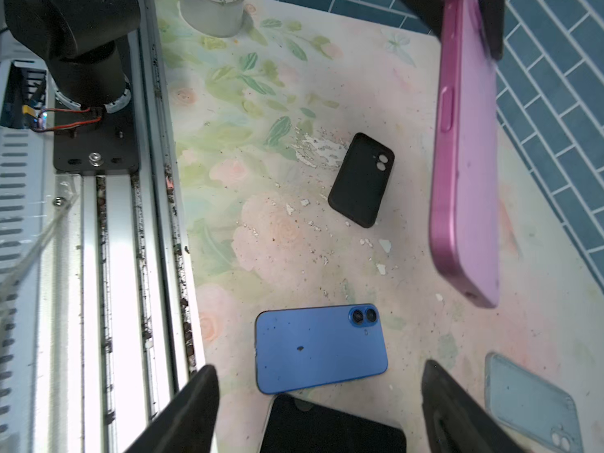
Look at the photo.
If someone at the camera is told to take the rightmost of the two, which do they pick, the blue phone at (320, 345) or the pink phone at (465, 198)?
(A) the blue phone
(B) the pink phone
=> (B)
If a sideways scanning beam hits the blue phone at (320, 345) after the pink phone at (465, 198), is it travelling toward the left or right?
(A) left
(B) right
=> (A)
Suppose the photo is turned upside down. Does the pink phone at (465, 198) end up nearer the top than the blue phone at (320, 345)?
(A) no
(B) yes
=> (A)
If you spun the picture half a turn, which of the blue phone at (320, 345) or the pink phone at (465, 198) would sit lower in the frame?
(A) the blue phone
(B) the pink phone
=> (B)
If a flash went off at the camera, which object would its light reach first, the pink phone at (465, 198) or the blue phone at (320, 345)?
(A) the blue phone
(B) the pink phone
=> (B)
